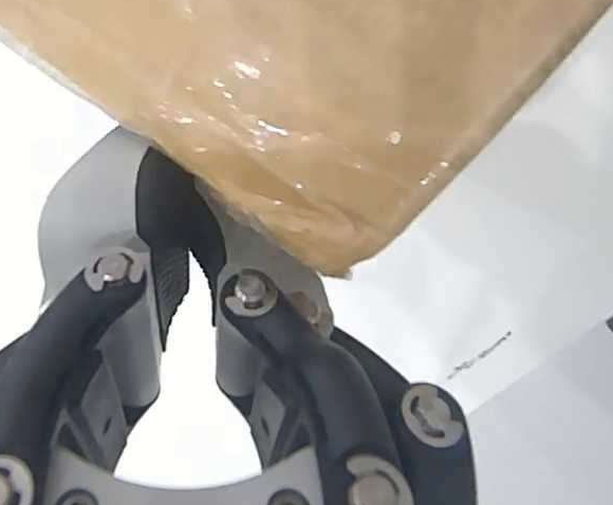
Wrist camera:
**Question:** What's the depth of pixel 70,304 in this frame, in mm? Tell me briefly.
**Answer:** Around 83 millimetres.

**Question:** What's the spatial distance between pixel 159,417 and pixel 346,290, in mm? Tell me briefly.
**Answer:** Roughly 145 millimetres.

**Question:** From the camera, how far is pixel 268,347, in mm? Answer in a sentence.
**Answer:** Its depth is about 86 millimetres.

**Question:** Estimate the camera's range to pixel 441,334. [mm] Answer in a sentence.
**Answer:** Its depth is about 238 millimetres.

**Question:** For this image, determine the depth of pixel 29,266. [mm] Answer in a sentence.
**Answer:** I'd estimate 299 millimetres.

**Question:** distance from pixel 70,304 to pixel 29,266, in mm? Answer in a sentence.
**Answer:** My estimate is 254 millimetres.

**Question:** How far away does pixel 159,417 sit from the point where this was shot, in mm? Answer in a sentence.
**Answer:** The depth is 306 millimetres.

